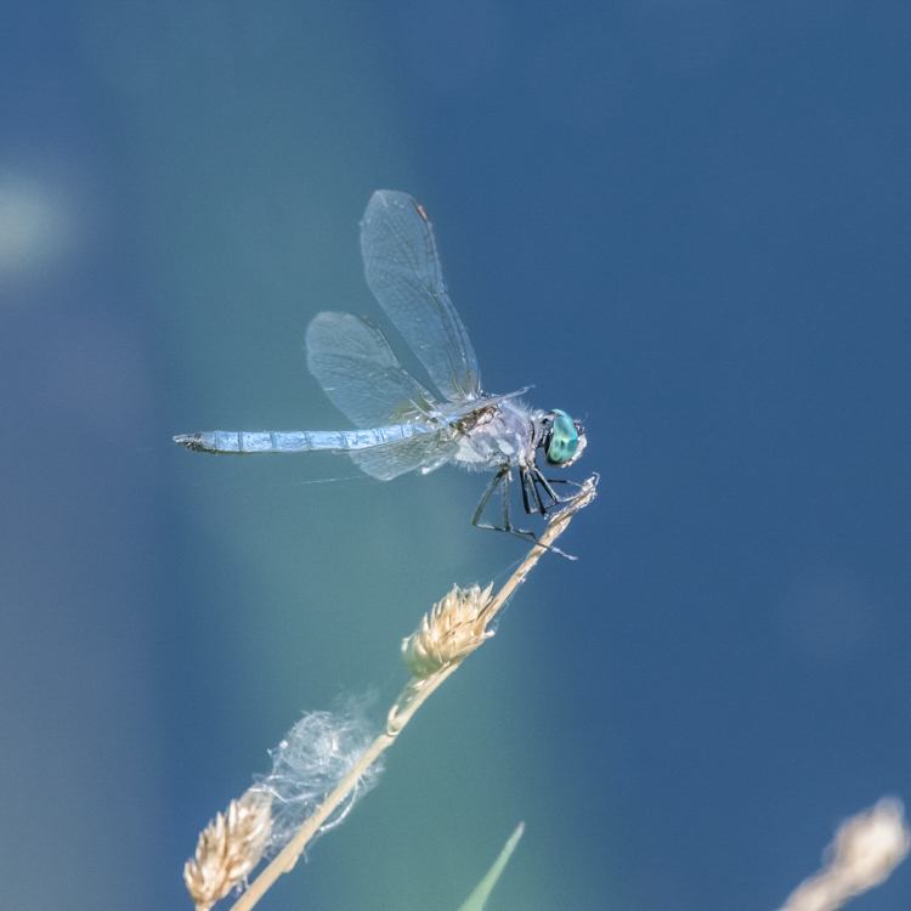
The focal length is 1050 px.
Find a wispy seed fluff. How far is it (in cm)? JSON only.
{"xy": [317, 768], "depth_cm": 8.9}
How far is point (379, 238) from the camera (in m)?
0.12
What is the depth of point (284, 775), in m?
0.09
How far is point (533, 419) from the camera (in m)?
0.12
